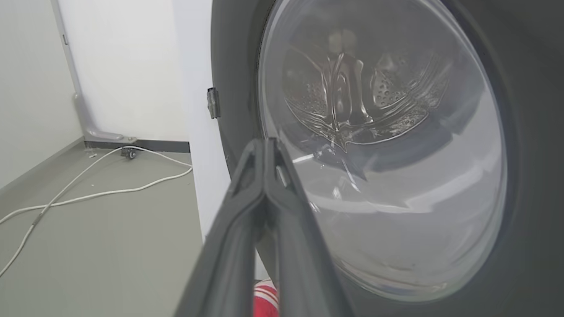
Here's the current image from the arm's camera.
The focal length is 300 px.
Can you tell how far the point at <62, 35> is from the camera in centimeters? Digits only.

104.3

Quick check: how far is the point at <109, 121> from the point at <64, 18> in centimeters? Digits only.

40.9

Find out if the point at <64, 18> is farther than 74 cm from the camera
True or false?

true

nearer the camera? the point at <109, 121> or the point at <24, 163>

point at <24, 163>

